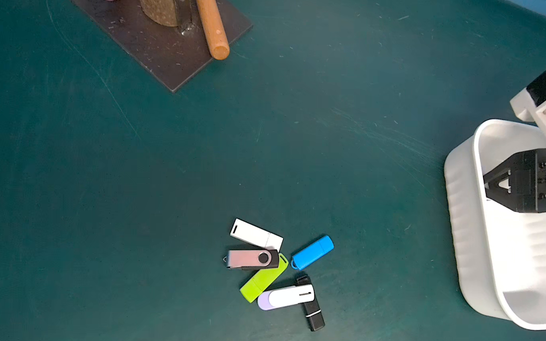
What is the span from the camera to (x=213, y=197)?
11.67 inches

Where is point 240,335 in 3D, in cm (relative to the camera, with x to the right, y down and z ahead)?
(-3.3, 15.7, 25.9)

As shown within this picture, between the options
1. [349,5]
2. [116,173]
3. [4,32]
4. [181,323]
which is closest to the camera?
[181,323]

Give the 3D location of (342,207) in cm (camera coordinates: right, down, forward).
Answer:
(8.6, 4.4, 31.9)

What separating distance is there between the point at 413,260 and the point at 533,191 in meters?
0.14

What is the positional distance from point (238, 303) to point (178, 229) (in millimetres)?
94

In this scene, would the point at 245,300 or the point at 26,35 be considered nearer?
the point at 245,300

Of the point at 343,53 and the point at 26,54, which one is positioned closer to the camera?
the point at 26,54

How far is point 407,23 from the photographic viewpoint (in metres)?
0.43

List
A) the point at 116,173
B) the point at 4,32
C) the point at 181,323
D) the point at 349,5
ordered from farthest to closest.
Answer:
the point at 349,5, the point at 4,32, the point at 116,173, the point at 181,323

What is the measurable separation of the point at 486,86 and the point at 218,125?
43.5cm

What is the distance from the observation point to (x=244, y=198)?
302 millimetres

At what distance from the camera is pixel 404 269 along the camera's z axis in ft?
1.01

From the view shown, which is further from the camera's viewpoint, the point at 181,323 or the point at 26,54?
the point at 26,54

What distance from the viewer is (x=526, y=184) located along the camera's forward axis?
0.875 feet

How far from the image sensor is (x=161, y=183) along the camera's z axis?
0.29 m

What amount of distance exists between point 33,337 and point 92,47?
0.885ft

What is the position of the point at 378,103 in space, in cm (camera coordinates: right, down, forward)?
(15.0, -8.6, 37.5)

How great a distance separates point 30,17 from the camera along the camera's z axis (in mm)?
323

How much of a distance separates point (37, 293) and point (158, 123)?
182mm

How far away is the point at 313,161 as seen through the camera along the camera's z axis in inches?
13.02

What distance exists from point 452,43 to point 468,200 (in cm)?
26.9

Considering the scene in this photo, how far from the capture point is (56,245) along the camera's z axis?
260mm
